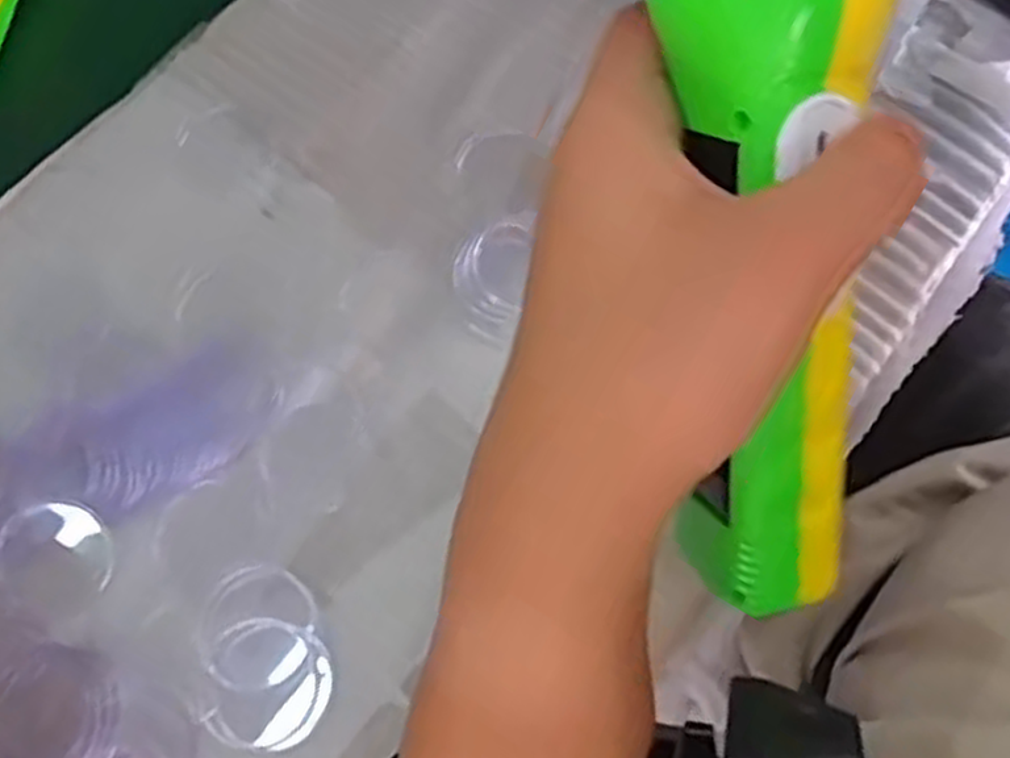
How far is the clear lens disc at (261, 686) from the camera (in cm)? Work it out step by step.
Edge pixels: (269, 617), (269, 754)
Physical span ≈ 5.1 cm
Span in pixels = 754 − 617 = 137 px
Focal length ≈ 930 px
Depth = focal length × physical span ÷ span in pixels = 930 × 5.1 ÷ 137 = 34.6 cm
